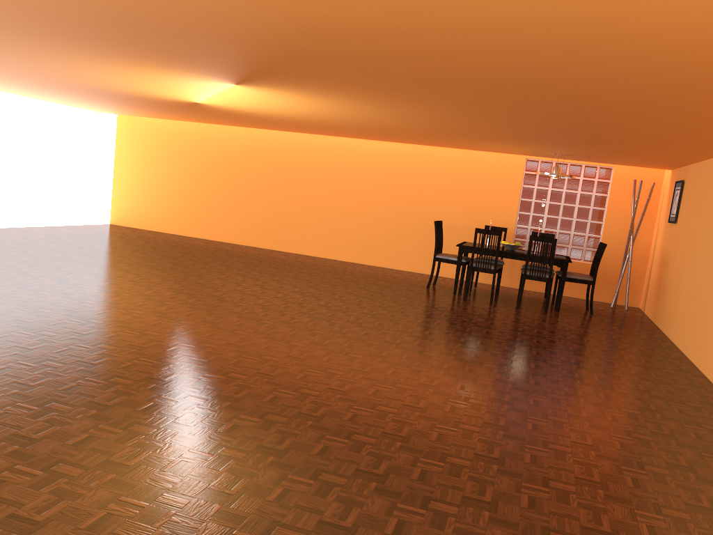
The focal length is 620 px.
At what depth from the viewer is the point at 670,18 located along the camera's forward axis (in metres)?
1.88

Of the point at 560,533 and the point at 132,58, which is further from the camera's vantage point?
the point at 132,58

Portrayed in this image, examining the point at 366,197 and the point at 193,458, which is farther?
the point at 366,197

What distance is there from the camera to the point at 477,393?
3555 millimetres

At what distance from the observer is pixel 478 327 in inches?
213

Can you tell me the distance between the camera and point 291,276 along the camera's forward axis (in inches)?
273

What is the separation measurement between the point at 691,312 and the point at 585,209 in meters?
2.83

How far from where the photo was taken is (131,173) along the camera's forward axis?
9796 mm

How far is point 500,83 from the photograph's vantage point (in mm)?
3249

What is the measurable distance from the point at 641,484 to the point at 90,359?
2.78 metres

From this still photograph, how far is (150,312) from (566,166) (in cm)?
566

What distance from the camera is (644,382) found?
14.0ft

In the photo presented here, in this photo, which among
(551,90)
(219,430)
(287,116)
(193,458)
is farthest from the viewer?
(287,116)

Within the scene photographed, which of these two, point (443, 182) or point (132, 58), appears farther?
point (443, 182)

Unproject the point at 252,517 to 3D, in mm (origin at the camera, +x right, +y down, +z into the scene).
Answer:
(-337, 809, 2001)

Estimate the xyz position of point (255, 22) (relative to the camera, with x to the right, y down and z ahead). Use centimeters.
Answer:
(-42, -102, 257)

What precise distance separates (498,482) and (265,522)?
99cm

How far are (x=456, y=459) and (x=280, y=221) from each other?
270 inches

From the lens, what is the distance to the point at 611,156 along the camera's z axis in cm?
642

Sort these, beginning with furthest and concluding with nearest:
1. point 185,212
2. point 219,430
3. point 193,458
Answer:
point 185,212 > point 219,430 > point 193,458

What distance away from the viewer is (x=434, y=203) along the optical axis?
8.46 metres

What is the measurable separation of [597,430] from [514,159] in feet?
17.9

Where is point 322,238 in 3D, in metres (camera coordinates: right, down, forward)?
(-0.49, -0.42, 8.98)
